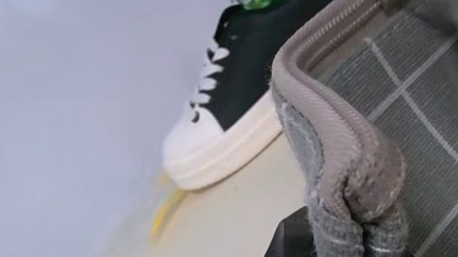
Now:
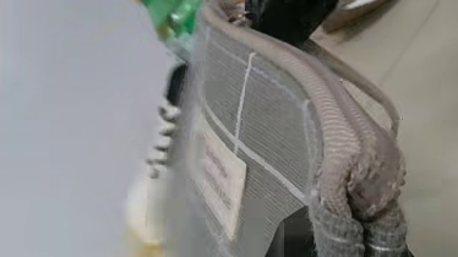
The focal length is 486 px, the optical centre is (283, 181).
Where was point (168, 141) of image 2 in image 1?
[214, 84]
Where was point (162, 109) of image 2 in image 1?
[210, 51]
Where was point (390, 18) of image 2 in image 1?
out of view
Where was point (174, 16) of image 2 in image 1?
out of view
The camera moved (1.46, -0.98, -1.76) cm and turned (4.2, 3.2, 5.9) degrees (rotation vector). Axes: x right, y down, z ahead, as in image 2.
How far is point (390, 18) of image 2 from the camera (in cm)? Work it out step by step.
Same point in image 1: out of view, so can't triangulate
Depth by eye: about 45.6 cm
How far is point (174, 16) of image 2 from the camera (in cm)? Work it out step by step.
Same point in image 1: out of view, so can't triangulate
Depth by eye: about 44.2 cm
